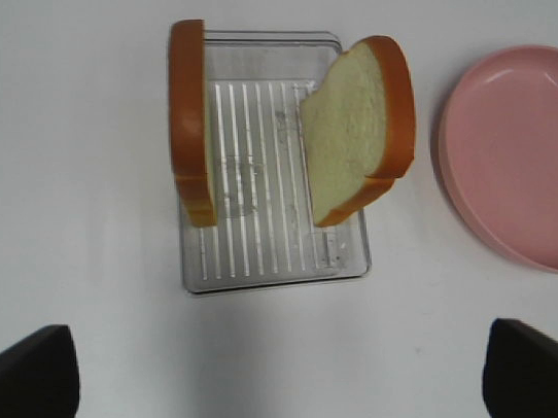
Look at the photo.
Input: If the bread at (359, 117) stays put, which way does the pink plate at (526, 133) go to reach it, right or left?
Output: left
Input: If the robot picked up the bread and carried it to the pink plate at (526, 133), would that object end up farther from the camera or closer to it than where it started?
Output: farther
